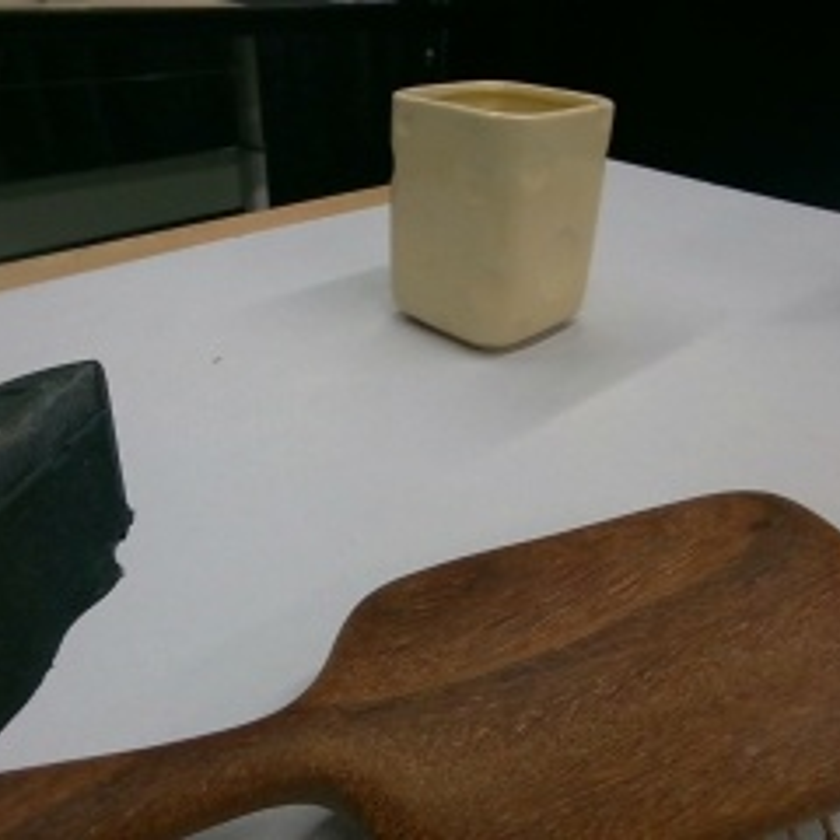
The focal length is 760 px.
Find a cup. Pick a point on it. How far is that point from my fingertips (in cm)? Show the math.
Where the fingertips would meet: at (502, 433), depth ~ 11.2 cm
Cup: at (498, 141), depth ~ 31.6 cm
Forward = object depth - fingertip depth = 31.6 - 11.2 = 20.4 cm
Right of the fingertips ~ 1.7 cm
Down from the fingertips ~ -11.8 cm
Straight-line distance = sqrt(forward**2 + right**2 + down**2) = sqrt(20.4**2 + 1.7**2 + (-11.8)**2) = 23.6 cm
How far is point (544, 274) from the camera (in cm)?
35.9
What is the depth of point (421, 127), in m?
0.337
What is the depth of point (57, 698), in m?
0.194
